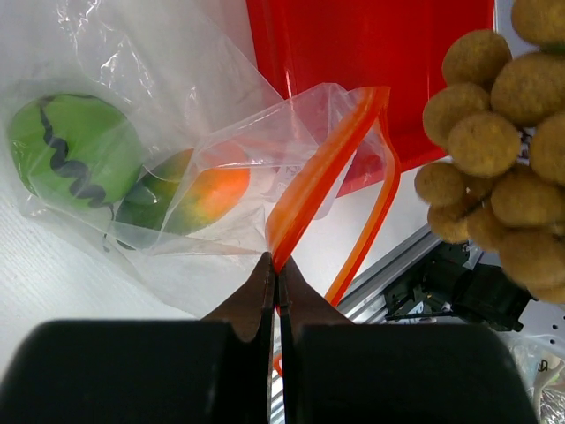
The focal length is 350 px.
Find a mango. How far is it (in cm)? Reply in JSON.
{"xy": [199, 196], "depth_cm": 29.3}
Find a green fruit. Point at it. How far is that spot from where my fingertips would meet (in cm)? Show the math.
Where the fingertips would meet: pixel (279, 260), depth ≈ 14.9 cm
Green fruit: pixel (75, 150), depth ≈ 24.4 cm
Ahead = object depth − fingertip depth = 24.4 − 14.9 = 9.5 cm
Right of the fingertips ≈ -14.7 cm
Down from the fingertips ≈ -6.6 cm
Straight-line distance = √(ahead² + right² + down²) = √(9.5² + (-14.7)² + (-6.6)²) = 18.7 cm
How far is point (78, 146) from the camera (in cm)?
24.5
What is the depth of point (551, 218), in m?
0.114
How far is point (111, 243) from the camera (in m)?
0.293
